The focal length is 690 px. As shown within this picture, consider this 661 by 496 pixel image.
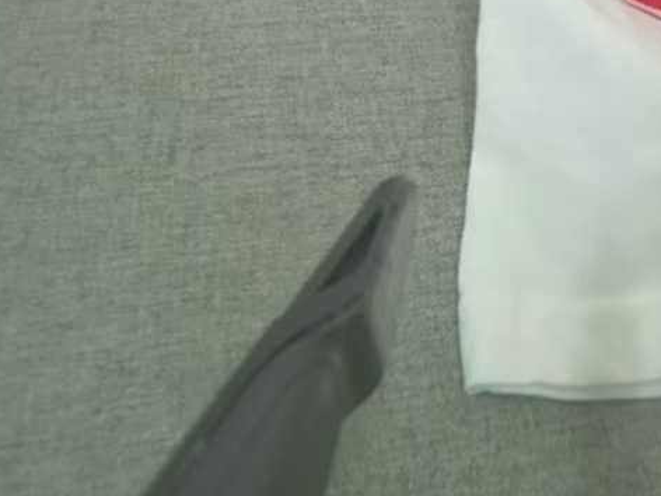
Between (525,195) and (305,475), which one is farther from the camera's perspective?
(525,195)

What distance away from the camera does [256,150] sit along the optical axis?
0.537 ft

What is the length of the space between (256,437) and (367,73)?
11.5cm

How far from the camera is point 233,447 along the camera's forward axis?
0.244 feet

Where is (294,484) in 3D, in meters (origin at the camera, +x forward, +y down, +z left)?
(0.077, 0.025, 0.003)

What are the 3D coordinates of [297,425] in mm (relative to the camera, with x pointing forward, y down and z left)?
(78, 19, 3)

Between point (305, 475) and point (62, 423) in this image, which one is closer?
point (305, 475)

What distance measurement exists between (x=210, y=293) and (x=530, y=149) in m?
0.071

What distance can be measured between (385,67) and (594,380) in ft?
0.301

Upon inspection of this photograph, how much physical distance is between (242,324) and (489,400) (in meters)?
0.050

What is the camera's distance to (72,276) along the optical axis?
155 mm

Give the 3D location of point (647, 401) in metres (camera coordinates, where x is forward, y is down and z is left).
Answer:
(0.125, 0.031, -0.061)

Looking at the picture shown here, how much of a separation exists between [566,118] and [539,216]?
22 mm

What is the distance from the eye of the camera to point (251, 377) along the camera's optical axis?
81 millimetres

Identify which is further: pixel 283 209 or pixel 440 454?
pixel 283 209

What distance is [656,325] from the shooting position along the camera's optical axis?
0.415 ft

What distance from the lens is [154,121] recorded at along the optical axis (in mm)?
171

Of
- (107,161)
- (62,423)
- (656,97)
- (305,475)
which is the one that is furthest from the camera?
(107,161)

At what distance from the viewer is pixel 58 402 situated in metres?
0.144

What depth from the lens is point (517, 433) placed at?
0.416 ft

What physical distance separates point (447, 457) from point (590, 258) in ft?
0.155

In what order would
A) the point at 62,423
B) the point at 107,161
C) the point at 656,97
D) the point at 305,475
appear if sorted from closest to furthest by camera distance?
the point at 305,475
the point at 656,97
the point at 62,423
the point at 107,161

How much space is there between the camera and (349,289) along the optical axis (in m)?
0.089
